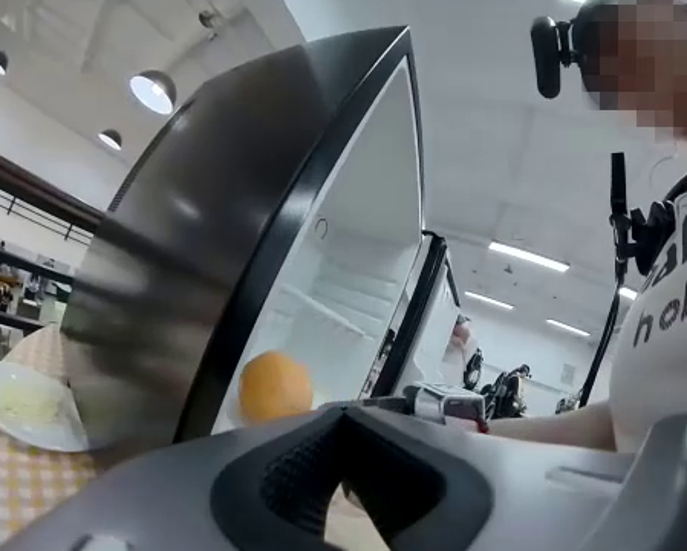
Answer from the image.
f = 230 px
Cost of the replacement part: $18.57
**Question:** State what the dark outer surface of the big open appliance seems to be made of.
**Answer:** dark, shiny metal

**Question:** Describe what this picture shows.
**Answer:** A gripper's view of an open mini fridge with an orange in it, beside a plate on a checkered cloth, with a person wearing a head-mounted camera on the right.

**Question:** Could you estimate how far the orange located at (274, 384) is from the camera? A rough figure will do. Reply in plain English.
**Answer:** Its depth is about 18 centimetres.

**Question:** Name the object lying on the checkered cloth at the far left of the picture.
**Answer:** a white plate

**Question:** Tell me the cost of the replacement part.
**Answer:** The replacement part costs $18.57.

